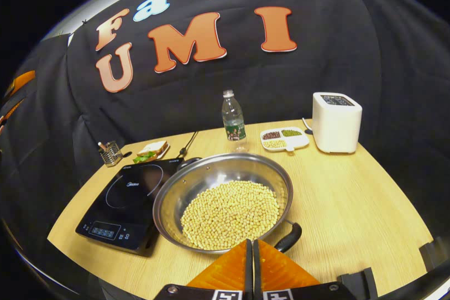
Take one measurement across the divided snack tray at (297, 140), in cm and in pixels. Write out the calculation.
True size: about 15.5 cm
Opposite edges: (261, 142), (307, 137)
Size in pixels = sqrt((307 - 261)^2 + (142 - 137)^2) = 46 px
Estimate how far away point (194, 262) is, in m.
0.25
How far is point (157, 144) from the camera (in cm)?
64.8
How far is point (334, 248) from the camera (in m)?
0.24
